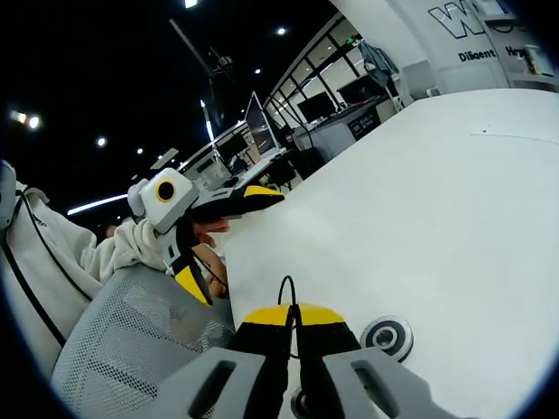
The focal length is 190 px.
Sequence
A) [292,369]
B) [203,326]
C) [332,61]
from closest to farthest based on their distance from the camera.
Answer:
[292,369] → [203,326] → [332,61]

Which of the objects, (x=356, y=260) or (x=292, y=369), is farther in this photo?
(x=356, y=260)

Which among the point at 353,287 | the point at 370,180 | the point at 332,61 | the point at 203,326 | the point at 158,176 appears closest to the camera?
the point at 353,287

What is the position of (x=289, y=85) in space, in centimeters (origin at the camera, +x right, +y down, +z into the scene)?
(23.8, -347.4, 453.3)

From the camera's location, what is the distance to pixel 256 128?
76.3 centimetres

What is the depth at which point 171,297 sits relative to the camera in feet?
0.779

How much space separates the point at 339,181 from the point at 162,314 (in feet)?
1.477

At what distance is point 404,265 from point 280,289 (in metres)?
0.158

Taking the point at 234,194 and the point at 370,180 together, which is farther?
the point at 370,180

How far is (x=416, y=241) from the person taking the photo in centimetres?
17.1

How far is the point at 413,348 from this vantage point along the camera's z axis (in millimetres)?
89

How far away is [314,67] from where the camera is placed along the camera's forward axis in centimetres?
344.5

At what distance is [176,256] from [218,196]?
93mm

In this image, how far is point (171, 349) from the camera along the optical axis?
0.160 metres

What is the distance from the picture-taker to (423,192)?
22.2 centimetres

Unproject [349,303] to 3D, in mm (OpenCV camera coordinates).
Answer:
(69, 95, 167)

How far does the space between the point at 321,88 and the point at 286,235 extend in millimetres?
4570

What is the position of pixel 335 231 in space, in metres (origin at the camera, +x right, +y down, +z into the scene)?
(0.087, 0.034, 0.288)

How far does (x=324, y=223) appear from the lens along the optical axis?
0.327m

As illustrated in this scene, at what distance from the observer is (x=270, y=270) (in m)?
0.305

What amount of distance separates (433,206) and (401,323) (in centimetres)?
16.7

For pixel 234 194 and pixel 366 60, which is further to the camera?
pixel 366 60

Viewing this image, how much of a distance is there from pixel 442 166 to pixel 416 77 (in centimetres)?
218.8
